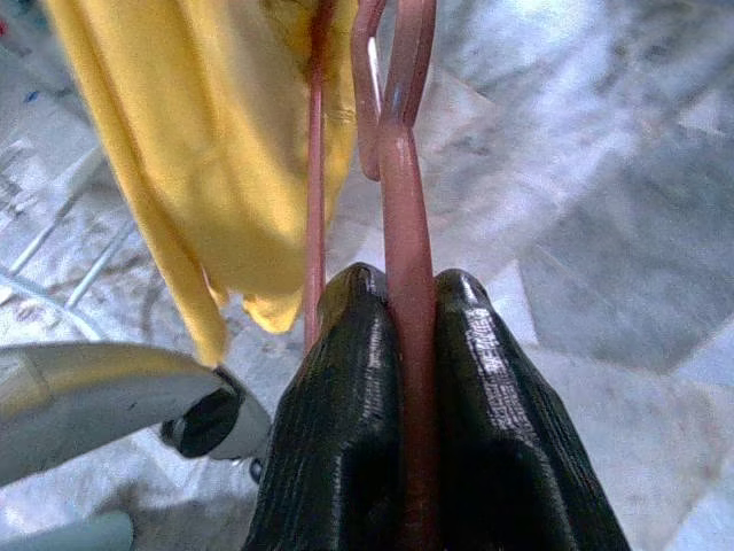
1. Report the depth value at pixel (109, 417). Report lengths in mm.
about 353mm
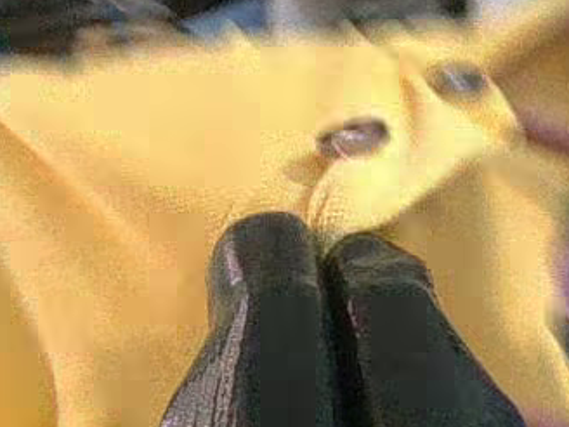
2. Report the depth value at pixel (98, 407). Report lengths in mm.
about 102mm
